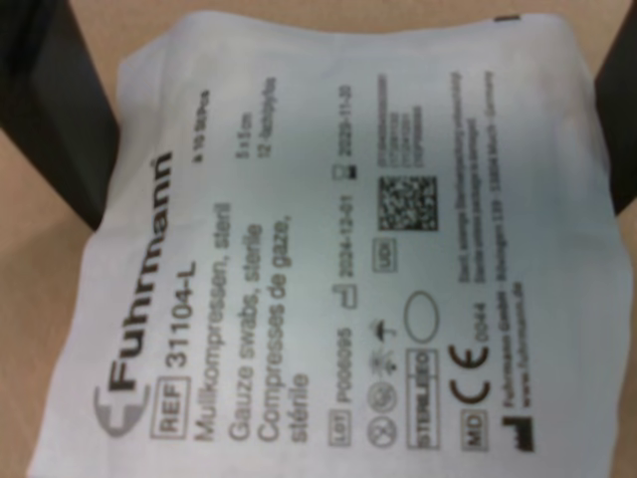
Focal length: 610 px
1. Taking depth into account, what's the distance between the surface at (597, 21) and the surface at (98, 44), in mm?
approximately 125 mm
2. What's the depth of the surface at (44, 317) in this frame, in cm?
approximately 11.5 cm
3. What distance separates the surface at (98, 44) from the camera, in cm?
approximately 14.2 cm
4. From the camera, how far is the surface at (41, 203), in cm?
approximately 12.6 cm
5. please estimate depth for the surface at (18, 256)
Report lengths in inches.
approximately 4.7 in
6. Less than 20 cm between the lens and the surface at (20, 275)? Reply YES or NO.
YES
